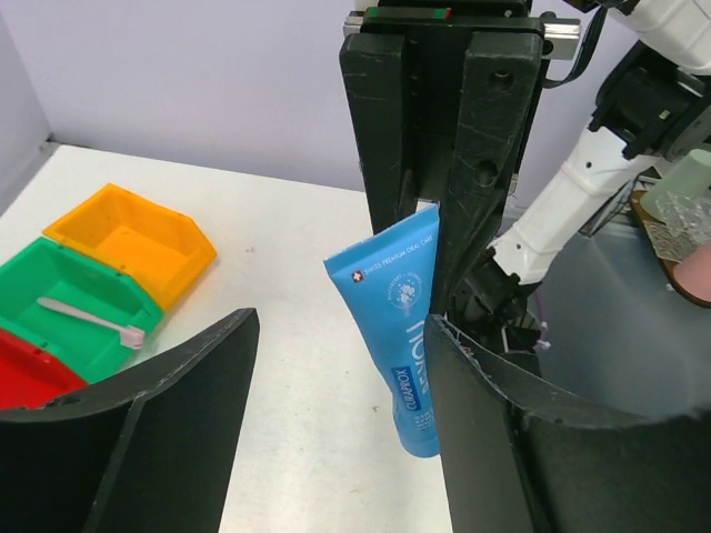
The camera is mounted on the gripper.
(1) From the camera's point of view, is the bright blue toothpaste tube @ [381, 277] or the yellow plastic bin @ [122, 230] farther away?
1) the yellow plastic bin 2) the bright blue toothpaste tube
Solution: 1) the yellow plastic bin
